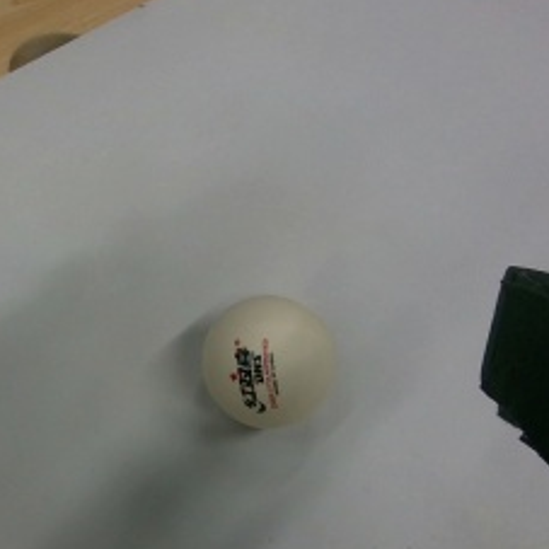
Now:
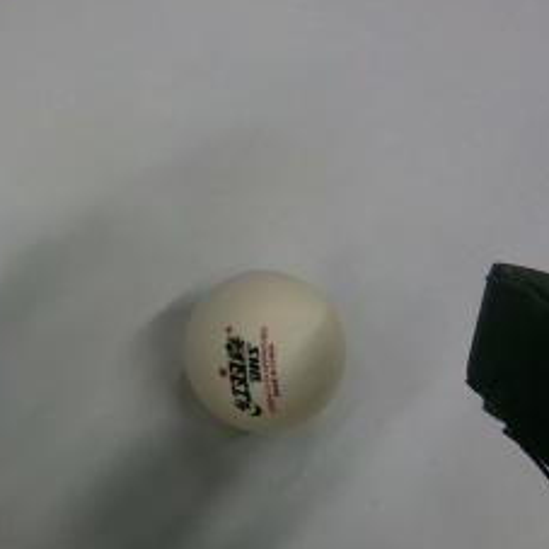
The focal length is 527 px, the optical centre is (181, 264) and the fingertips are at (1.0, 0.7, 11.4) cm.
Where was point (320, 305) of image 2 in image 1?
[313, 321]
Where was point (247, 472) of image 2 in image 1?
[253, 465]
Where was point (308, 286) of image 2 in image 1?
[304, 306]
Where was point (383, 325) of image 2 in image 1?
[375, 339]
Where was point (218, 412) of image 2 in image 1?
[230, 411]
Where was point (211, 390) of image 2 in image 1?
[224, 392]
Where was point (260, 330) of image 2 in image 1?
[262, 341]
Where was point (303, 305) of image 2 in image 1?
[299, 322]
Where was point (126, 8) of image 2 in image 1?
[149, 74]
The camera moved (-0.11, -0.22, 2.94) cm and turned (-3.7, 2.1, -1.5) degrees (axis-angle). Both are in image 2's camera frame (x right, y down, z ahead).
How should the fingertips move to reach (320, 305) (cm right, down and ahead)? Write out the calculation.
Same point in image 1: (313, 321)
Lens distortion: small
Without the rotation = (313, 321) rotated by (3.7, -2.1, 1.5) degrees = (291, 290)
Disparity in x = 291 - 320 = -29 px
Pixels from centre = 291 - 181 = 110 px
Depth = (focal length * move right - pixels from centre * move ahead) / disparity = (527 * (-0.11) - 110 * 2.94) / (-29) = (-57.97 - 323.4) / (-29) = -381.37 / (-29) = 13.2 cm
Right of the camera = (x - centre x) * depth / focal length = (320 - 181) * 13.2 / 527 = 3.5 cm
Down from the camera = (y - centre y) * depth / focal length = (305 - 264) * 13.2 / 527 = 1.0 cm
Offset = (right, down, depth) - fingertips = (3.5, 1.0, 13.2) - (1.0, 0.7, 11.4) = (2.5, 0.3, 1.8) cm
Is that point where the fingertips would close? no
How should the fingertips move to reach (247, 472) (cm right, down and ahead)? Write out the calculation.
Same point in image 1: (253, 465)
Lens distortion: small
Without the rotation = (253, 465) rotated by (3.7, -2.1, 1.5) degrees = (227, 428)
Disparity in y = 428 - 472 = -44 px
Pixels from centre = 428 - 264 = 164 px
Depth = (focal length * move down - pixels from centre * move ahead) / disparity = (527 * (-0.22) - 164 * 2.94) / (-44) = (-115.94 - 482.16) / (-44) = -598.1 / (-44) = 13.6 cm
Right of the camera = (x - centre x) * depth / focal length = (247 - 181) * 13.6 / 527 = 1.7 cm
Down from the camera = (y - centre y) * depth / focal length = (472 - 264) * 13.6 / 527 = 5.4 cm
Offset = (right, down, depth) - fingertips = (1.7, 5.4, 13.6) - (1.0, 0.7, 11.4) = (0.7, 4.7, 2.2) cm
Is that point where the fingertips would close? no
